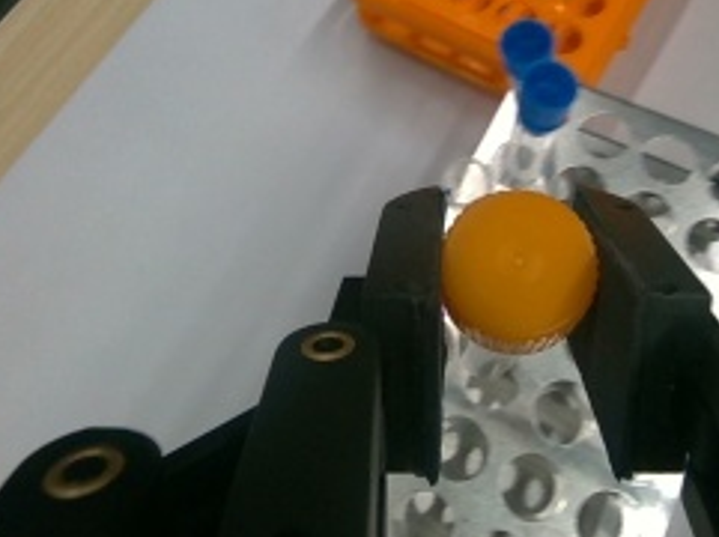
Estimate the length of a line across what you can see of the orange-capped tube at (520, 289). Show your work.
Actual span ≈ 2.1 cm
Endpoints: (520, 192), (520, 347)
Span in the image = 347 - 192 = 155 px
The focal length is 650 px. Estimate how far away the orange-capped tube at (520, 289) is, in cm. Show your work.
Depth = focal length × actual span / span in the image = 650 × 2.1 / 155 = 8.8 cm
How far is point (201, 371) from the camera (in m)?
0.28
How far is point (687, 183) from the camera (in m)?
0.22
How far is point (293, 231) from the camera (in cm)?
30.2
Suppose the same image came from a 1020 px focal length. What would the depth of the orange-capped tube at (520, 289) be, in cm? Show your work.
Depth = focal length × actual span / span in the image = 1020 × 2.1 / 155 = 13.8 cm
